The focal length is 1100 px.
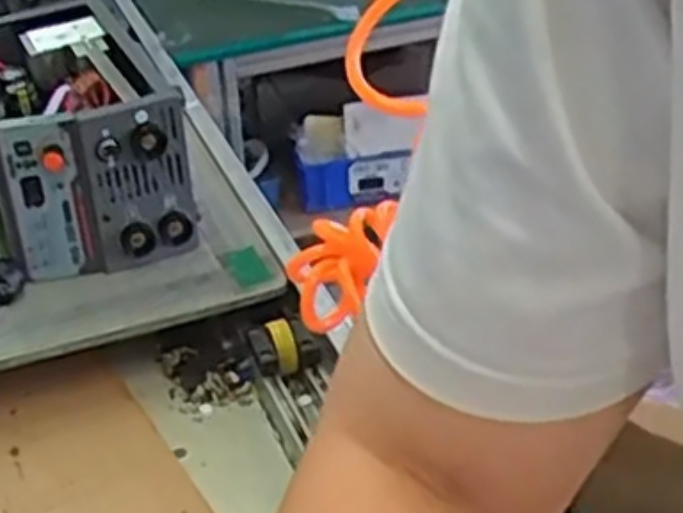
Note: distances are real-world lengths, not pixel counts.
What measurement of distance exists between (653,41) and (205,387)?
2.393ft

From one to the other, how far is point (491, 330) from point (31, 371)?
2.323 feet

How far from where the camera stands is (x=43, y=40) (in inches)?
41.16

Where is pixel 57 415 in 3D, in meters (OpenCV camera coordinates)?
(-0.239, 0.135, 0.913)

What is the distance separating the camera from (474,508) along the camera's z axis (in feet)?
1.119

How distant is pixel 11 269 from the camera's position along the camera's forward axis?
0.921 meters

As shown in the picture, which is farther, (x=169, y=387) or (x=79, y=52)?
(x=79, y=52)

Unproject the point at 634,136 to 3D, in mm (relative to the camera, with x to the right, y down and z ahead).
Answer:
(65, -27, 255)

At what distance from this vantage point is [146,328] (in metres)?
0.918

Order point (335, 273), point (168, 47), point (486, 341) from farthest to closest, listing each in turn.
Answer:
point (168, 47) > point (335, 273) > point (486, 341)

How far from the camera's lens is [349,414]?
13.78 inches

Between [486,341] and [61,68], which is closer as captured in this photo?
[486,341]

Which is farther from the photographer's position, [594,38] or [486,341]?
[486,341]

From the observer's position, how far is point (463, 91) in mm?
286

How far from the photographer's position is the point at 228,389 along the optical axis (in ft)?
3.074

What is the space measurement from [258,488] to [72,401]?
190 mm

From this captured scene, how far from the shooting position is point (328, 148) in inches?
66.84

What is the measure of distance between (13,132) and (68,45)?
19.4 cm

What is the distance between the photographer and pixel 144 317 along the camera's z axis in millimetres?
915

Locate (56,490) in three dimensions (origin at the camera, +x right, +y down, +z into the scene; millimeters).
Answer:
(-223, 184, 847)

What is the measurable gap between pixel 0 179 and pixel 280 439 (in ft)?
1.059

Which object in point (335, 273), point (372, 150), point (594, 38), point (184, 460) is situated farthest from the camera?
point (372, 150)

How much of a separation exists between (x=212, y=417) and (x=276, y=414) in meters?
0.069
